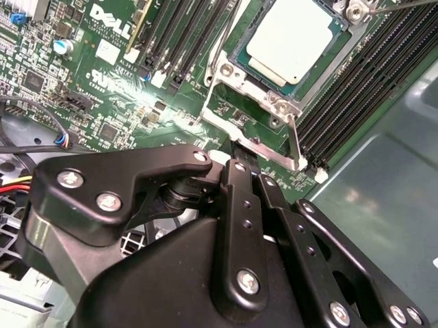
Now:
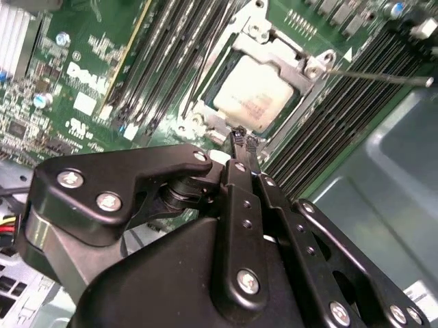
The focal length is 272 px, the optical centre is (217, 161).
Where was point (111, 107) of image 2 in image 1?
[137, 51]
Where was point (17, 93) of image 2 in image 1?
[35, 40]
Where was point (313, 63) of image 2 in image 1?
[356, 3]
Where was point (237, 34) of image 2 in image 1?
out of view
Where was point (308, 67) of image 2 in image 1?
[350, 8]
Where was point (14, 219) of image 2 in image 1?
[30, 177]
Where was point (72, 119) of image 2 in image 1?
[93, 71]
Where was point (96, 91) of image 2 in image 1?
[120, 38]
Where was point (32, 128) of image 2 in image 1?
[50, 80]
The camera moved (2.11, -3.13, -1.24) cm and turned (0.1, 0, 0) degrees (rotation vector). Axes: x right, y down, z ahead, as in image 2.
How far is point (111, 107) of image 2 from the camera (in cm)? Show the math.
Same point in image 1: (137, 51)
Lens distortion: small
With the camera's turn undone = (137, 51) rotated by (-0.1, 0, 0) degrees = (137, 52)
Disparity in y = 52 − 107 = -55 px
Pixels from centre = 52 − 161 = -109 px
Depth = (focal length × move down − pixels from centre × move ahead) / disparity = (272 × (-3.13) − (-109) × (-1.24)) / (-55) = (-851.36 − 135.16) / (-55) = -986.52 / (-55) = 17.9 cm
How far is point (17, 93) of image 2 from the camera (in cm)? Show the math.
Same point in image 1: (35, 40)
Lens distortion: small
With the camera's turn undone = (35, 40) rotated by (-0.1, 0, 0) degrees = (35, 41)
Disparity in y = 41 − 93 = -52 px
Pixels from centre = 41 − 161 = -120 px
Depth = (focal length × move down − pixels from centre × move ahead) / disparity = (272 × (-3.13) − (-120) × (-1.24)) / (-52) = (-851.36 − 148.8) / (-52) = -1000.16 / (-52) = 19.2 cm
